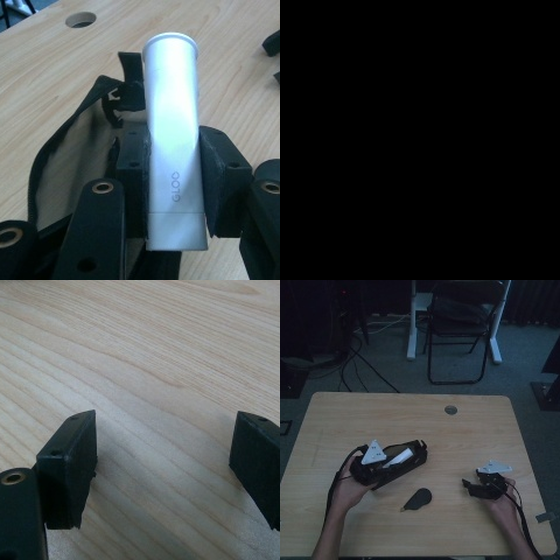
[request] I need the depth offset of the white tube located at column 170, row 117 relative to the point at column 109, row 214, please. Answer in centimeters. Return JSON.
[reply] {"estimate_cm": 3.8}
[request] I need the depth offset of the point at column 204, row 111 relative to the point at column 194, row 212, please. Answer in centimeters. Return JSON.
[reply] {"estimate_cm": 18.0}
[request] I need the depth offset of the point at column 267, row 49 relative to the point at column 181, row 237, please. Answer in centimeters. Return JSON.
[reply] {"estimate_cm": 22.0}
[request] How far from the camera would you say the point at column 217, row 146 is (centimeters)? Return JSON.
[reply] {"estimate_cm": 8.7}
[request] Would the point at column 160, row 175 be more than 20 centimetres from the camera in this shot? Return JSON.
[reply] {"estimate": false}
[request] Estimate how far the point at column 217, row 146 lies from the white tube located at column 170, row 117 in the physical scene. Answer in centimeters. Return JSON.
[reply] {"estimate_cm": 2.3}
